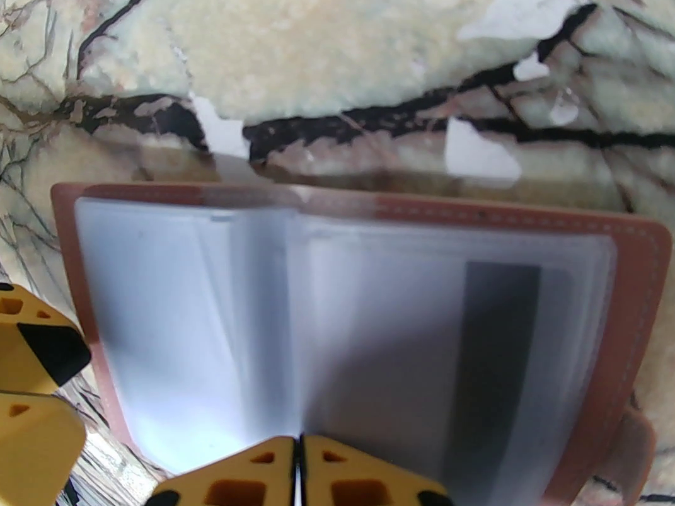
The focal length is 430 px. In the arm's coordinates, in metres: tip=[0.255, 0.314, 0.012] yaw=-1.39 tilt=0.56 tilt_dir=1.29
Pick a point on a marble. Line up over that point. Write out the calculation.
Marble: pixel (544, 43)
Where the gripper would land: (316, 415)
Gap right in the image: about 0.041 m
Gap up in the image: about 0.084 m
Image right, in the arm's axes = (cos(yaw), sin(yaw)) = (cos(-1.39), sin(-1.39)) = (0.180, -0.984)
Image up, in the arm's axes = (-sin(yaw), cos(yaw)) = (0.984, 0.180)
Move = gap right * image right + gap up * image up = 0.041 * (0.180, -0.984) + 0.084 * (0.984, 0.180) = (0.090, -0.025) m
Target = tip + move = (0.255, 0.314) + (0.090, -0.025) = (0.345, 0.289) m
Length of the move = sqrt(0.090^2 + (-0.025)^2) = 0.093 m
Lined up already (within 0.02 m)? 0.093 >= 0.02, so no
